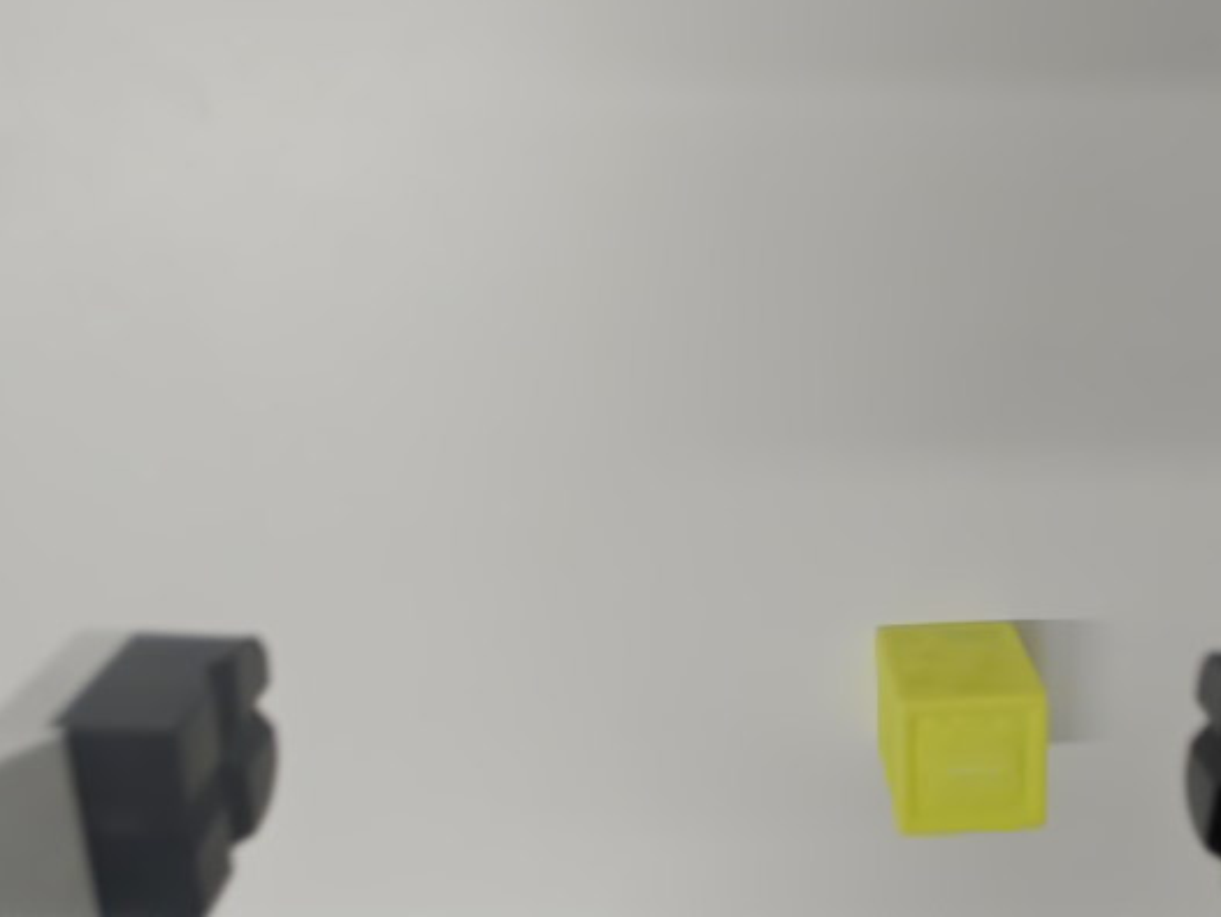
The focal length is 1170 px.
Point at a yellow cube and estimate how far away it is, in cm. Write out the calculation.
Position in the image: (964, 709)
Edges: (960, 623), (966, 829)
Span in pixels = √((966 − 960)² + (829 − 623)²) = 206 px
Actual span ≈ 7.5 cm
Depth = focal length × actual span ÷ span in pixels = 1170 × 7.5 ÷ 206 = 42.6 cm
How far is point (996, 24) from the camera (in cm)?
40.6
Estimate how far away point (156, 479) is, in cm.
44.2
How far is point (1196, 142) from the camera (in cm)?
41.9
